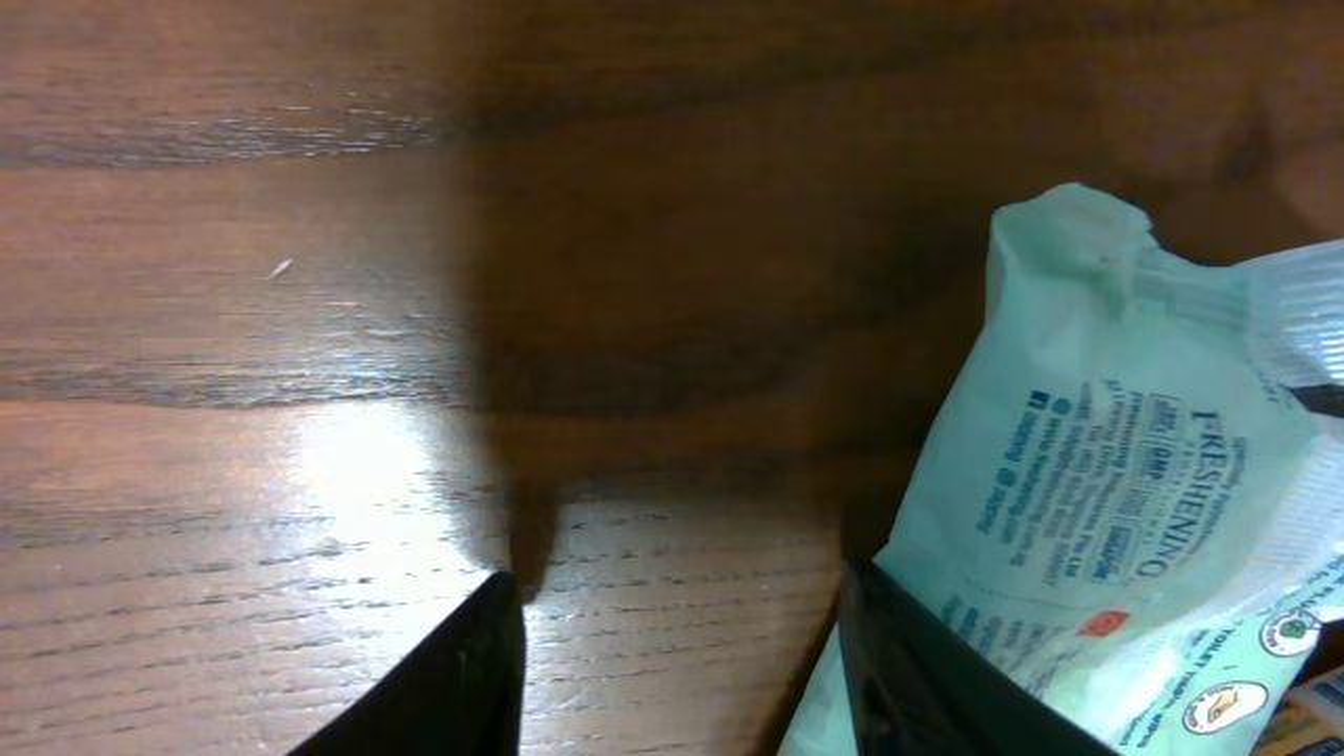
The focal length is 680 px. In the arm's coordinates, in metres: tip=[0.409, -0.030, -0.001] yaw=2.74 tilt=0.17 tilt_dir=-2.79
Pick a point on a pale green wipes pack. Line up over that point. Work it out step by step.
Pale green wipes pack: pixel (1118, 534)
Spot straight below the gripper: (656, 581)
Offset right in the image ≈ 0.055 m
Offset up in the image ≈ 0.019 m
Image right, in the arm's axes = (cos(yaw), sin(yaw)) = (cos(2.74), sin(2.74)) = (-0.920, 0.391)
Image up, in the arm's axes = (-sin(yaw), cos(yaw)) = (-0.391, -0.920)
Move = offset right · image right + offset up · image up = 0.055 · (-0.920, 0.391) + 0.019 · (-0.391, -0.920) = (-0.058, 0.004) m
Goal = tip + move = (0.409, -0.030) + (-0.058, 0.004) = (0.351, -0.026) m
Length of the move = √((-0.058)² + 0.004²) = 0.058 m
Lined up before moving (within 0.02 m)? 0.058 ≥ 0.02, so no
